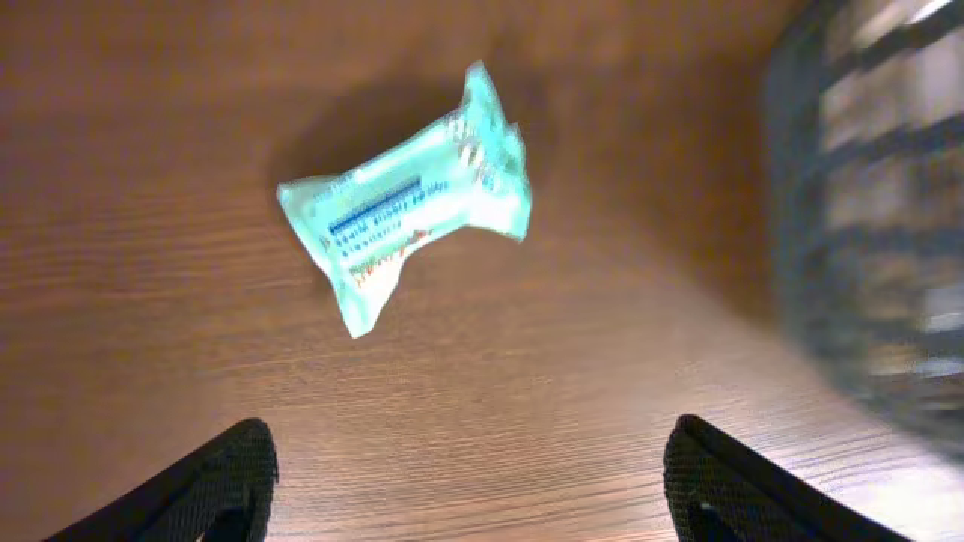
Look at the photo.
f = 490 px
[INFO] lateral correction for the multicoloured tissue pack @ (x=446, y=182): left
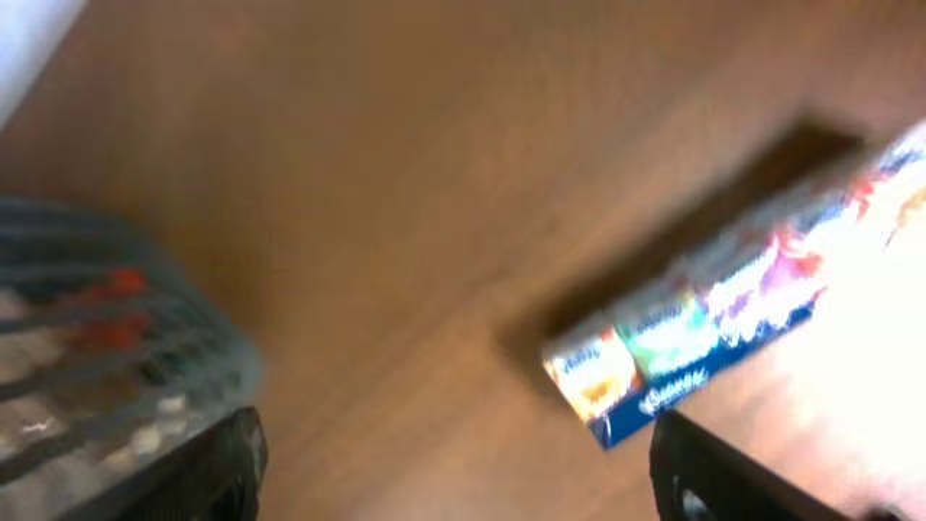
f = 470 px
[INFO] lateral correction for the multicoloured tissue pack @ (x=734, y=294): right
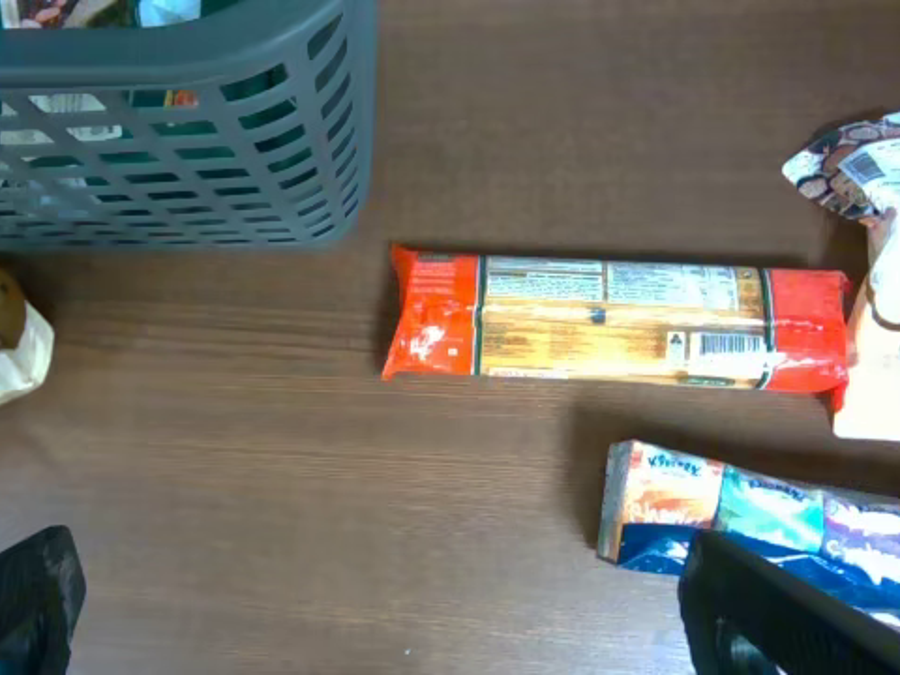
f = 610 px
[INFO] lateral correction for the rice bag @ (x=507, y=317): right
